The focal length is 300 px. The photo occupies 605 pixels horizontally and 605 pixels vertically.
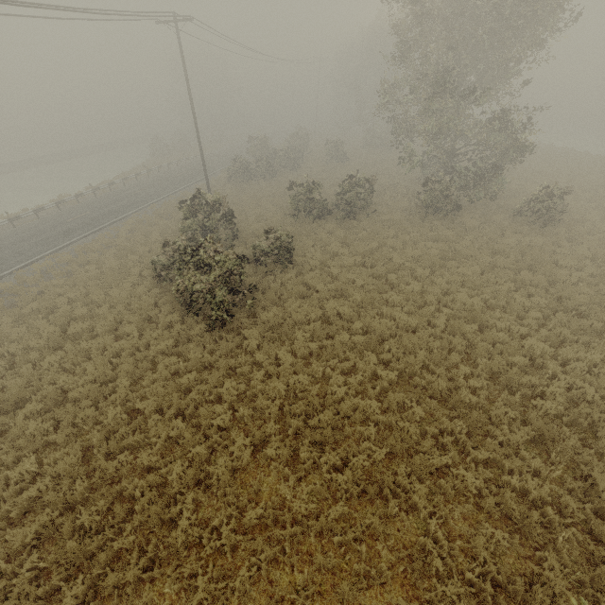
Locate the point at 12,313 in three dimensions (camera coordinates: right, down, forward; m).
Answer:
(-12.90, 0.48, 13.47)

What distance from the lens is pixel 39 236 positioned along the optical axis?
21188 millimetres

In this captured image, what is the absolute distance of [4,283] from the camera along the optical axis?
15039 millimetres

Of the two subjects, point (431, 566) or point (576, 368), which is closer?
point (431, 566)

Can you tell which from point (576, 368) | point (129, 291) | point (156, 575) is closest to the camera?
point (156, 575)

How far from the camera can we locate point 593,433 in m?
7.95

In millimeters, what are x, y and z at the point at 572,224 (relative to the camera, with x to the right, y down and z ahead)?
(15237, -4403, 17078)

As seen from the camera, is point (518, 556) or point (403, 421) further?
point (403, 421)

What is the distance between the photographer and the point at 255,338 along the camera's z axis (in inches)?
451

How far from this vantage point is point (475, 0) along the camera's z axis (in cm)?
1530

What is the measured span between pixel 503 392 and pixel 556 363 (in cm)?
228

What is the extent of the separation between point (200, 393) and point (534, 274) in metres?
15.2

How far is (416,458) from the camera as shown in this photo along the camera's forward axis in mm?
6984

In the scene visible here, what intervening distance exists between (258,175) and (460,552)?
34.0 meters

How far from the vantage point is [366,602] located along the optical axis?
18.4 ft

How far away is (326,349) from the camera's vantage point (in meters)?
11.1

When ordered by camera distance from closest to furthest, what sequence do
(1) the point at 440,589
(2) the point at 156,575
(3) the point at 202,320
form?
1. (1) the point at 440,589
2. (2) the point at 156,575
3. (3) the point at 202,320

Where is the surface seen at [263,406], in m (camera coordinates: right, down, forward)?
(-1.16, 3.05, 8.91)

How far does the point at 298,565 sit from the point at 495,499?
4.43 m

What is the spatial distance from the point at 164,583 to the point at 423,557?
514 centimetres

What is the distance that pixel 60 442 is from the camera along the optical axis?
826 cm

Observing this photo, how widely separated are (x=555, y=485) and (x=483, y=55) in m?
24.9

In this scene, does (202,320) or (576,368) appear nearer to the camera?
(576,368)
